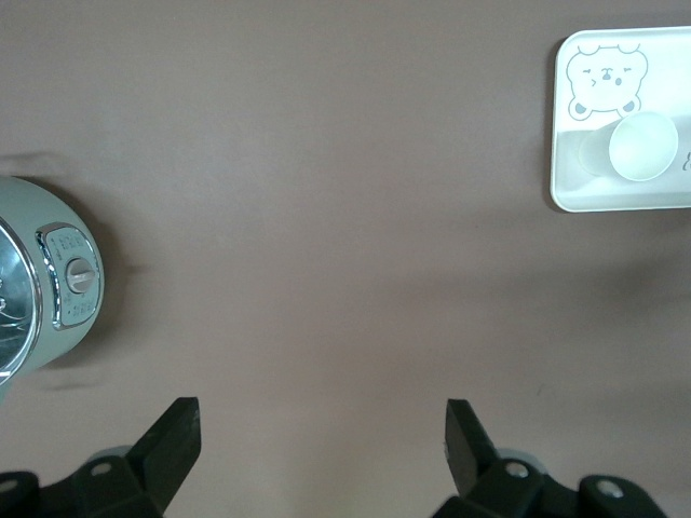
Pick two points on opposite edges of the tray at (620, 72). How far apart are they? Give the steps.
Actual span ≈ 22.3 cm
Edge pixels: (620, 29), (620, 209)
Span in the image = 209 - 29 = 180 px
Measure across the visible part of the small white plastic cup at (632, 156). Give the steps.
Actual span ≈ 7.6 cm
Edge pixels: (618, 121), (643, 181)
Span in the image = √((643 - 618)² + (181 - 121)²) = 65 px
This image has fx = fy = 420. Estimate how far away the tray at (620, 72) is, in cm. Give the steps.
Depth = focal length × actual span / span in the image = 420 × 22.3 / 180 = 52.0 cm
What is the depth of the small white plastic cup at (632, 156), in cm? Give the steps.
Depth = focal length × actual span / span in the image = 420 × 7.6 / 65 = 49.1 cm
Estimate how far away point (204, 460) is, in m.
0.61
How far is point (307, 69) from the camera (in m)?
0.52
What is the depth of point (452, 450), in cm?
14.1
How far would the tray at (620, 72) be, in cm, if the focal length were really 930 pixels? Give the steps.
Depth = focal length × actual span / span in the image = 930 × 22.3 / 180 = 115.2 cm
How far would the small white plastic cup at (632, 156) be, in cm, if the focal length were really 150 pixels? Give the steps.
Depth = focal length × actual span / span in the image = 150 × 7.6 / 65 = 17.5 cm
